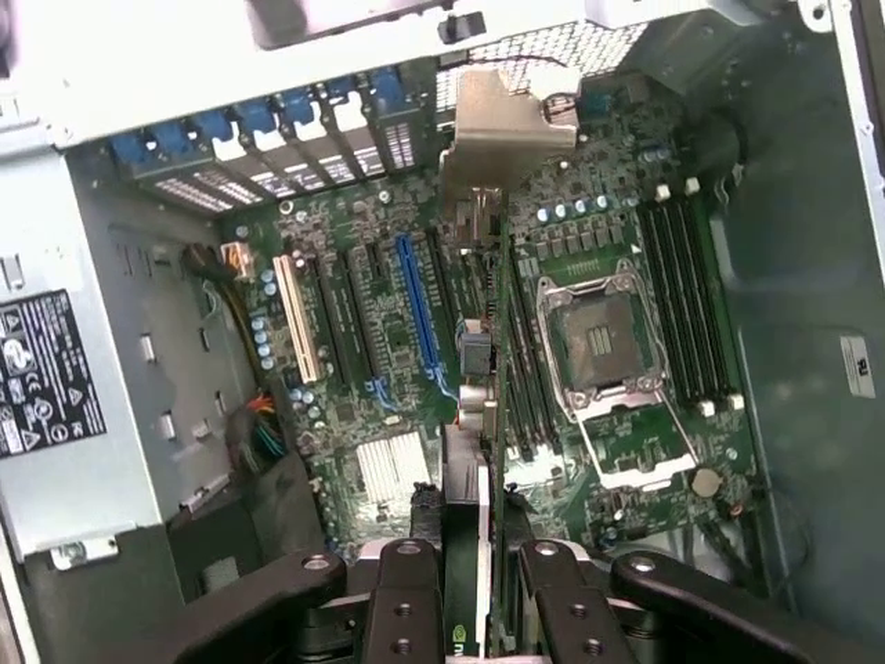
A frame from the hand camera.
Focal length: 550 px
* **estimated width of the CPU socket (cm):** 7.9
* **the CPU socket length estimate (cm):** 13.8
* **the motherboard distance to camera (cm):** 37.2
